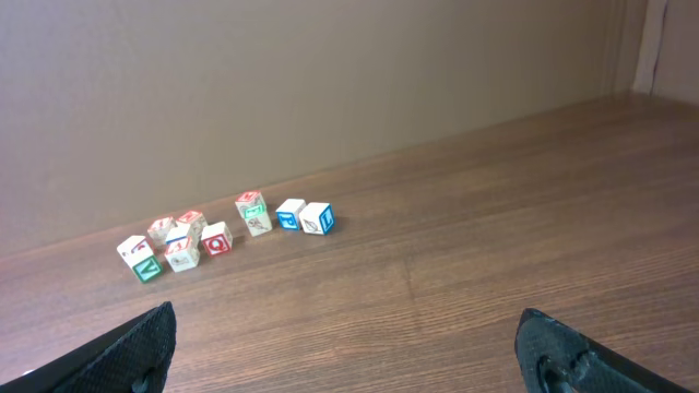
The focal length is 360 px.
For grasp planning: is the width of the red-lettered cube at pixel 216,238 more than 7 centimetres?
No.

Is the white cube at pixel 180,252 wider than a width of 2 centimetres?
Yes.

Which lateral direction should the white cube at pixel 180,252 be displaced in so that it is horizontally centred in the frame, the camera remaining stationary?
Right.

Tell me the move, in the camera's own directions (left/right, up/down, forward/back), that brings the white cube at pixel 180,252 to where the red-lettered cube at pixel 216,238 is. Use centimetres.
Right 4.1 centimetres, then up 1.6 centimetres, then forward 1.4 centimetres.

